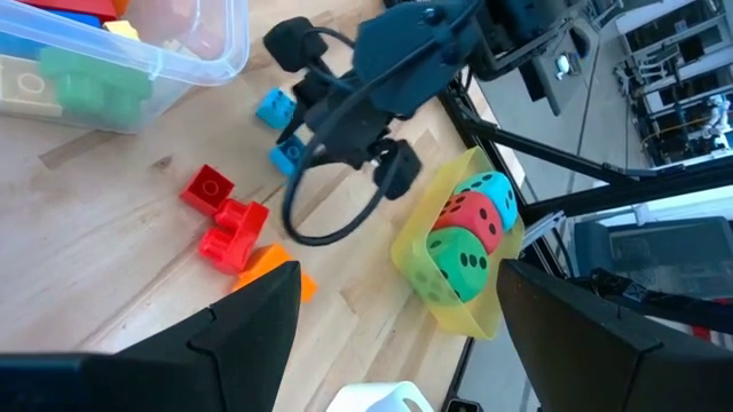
Right or left: which way to slide the gripper toward the lime green block at (456, 251)?

right

Is the lime green block at (456, 251) beyond where the jaws end up after a 0.7m advance along their pointing direction? Return a boolean.

false

